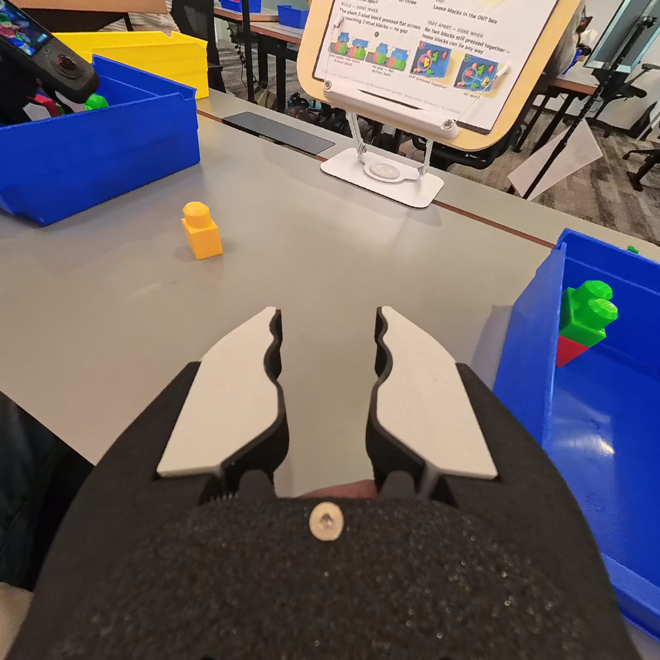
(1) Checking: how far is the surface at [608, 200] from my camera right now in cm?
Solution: 265.8
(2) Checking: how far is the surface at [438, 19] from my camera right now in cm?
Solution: 36.7
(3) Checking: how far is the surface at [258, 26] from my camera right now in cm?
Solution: 204.3
